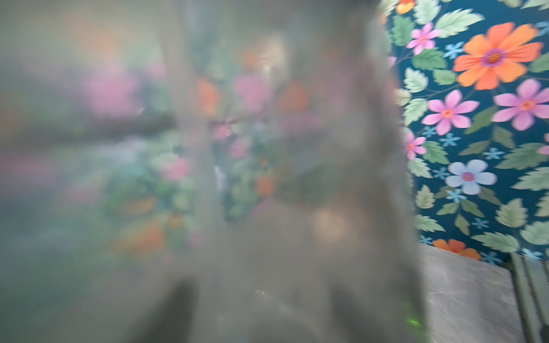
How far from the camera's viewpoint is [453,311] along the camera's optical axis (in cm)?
37.8

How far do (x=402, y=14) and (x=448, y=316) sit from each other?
0.632 m

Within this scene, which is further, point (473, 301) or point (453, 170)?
point (453, 170)

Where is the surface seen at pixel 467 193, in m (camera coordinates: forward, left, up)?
(0.489, -0.519, -0.050)

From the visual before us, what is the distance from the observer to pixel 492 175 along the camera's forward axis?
1.494 feet

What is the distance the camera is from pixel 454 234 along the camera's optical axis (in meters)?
0.526

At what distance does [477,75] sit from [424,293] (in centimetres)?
46.4

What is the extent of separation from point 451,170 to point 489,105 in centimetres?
15.3

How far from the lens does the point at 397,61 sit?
1.637ft

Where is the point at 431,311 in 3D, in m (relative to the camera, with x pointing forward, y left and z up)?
(0.381, -0.333, -0.260)

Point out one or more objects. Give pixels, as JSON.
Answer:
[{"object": "blurred smoky-grey translucent plastic bottle", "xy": [268, 193]}]

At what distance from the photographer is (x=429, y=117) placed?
490 mm

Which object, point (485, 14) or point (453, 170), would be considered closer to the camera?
point (485, 14)

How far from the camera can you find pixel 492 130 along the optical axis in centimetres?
43.4

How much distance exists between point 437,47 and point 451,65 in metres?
0.049

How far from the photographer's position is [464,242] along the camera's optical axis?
1.692 ft

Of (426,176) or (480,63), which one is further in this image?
(426,176)

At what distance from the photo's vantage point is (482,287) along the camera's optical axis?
41.9 cm
